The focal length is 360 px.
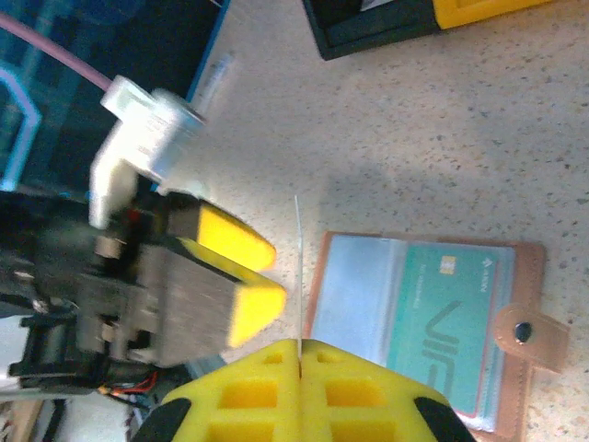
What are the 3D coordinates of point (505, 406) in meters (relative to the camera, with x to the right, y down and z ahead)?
(0.104, 0.090, 0.177)

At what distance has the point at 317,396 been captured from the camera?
63 mm

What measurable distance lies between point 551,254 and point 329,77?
0.867 feet

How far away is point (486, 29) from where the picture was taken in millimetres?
249

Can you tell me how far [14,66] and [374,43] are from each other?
575 mm

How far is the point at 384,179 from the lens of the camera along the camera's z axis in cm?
28.0

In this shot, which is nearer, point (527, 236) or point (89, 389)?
point (527, 236)

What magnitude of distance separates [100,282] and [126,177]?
0.180ft

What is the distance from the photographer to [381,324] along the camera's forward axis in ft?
0.776

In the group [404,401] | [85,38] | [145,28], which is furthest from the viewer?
[145,28]

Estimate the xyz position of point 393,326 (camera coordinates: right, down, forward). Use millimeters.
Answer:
(62, 65, 230)

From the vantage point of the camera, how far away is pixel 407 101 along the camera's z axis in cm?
28.4

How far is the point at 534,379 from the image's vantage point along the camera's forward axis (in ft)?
0.577

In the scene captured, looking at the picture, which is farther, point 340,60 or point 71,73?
point 71,73

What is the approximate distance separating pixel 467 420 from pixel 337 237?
148 mm

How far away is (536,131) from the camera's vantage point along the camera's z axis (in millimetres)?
207

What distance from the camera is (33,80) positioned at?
57.2cm
